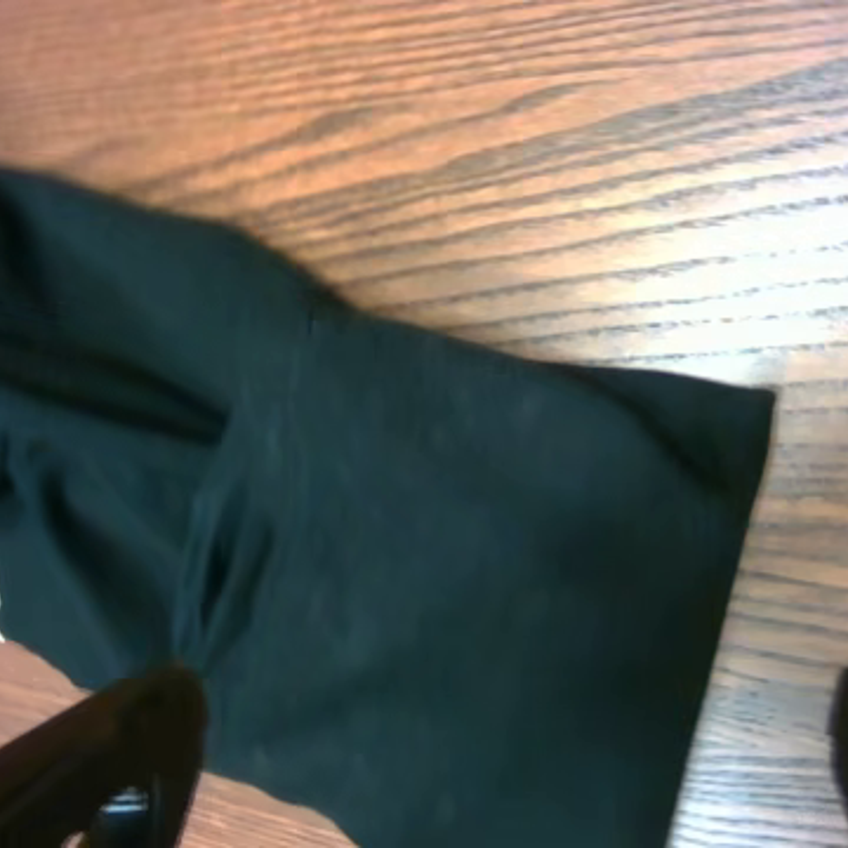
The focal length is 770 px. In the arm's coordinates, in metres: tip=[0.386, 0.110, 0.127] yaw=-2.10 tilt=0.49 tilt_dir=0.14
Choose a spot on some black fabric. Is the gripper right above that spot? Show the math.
Black fabric: at (116, 448)
Spot straight below the gripper: (657, 525)
Offset right in the image ≈ -0.171 m
Offset up in the image ≈ 0.017 m
Image right, in the arm's axes = (cos(yaw), sin(yaw)) = (cos(-2.10), sin(-2.10)) = (-0.505, -0.863)
Image up, in the arm's axes = (-sin(yaw), cos(yaw)) = (0.863, -0.505)
Move = offset right × image right + offset up × image up = -0.171 × (-0.505, -0.863) + 0.017 × (0.863, -0.505) = (0.101, 0.139) m
Goal = tip + move = (0.386, 0.110) + (0.101, 0.139) = (0.487, 0.249) m
Distance to move = √(0.101² + 0.139²) = 0.172 m
Lined up (within 0.02 m)? 0.172 ≥ 0.02, so no
